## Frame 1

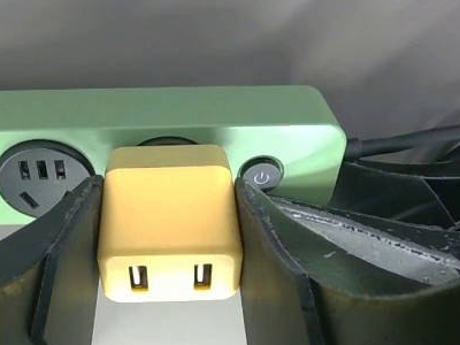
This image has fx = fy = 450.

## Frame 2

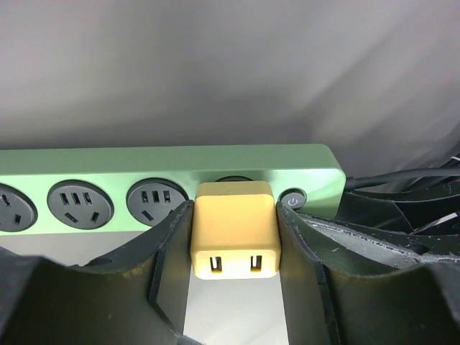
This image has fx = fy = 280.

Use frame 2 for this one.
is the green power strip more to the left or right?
Left.
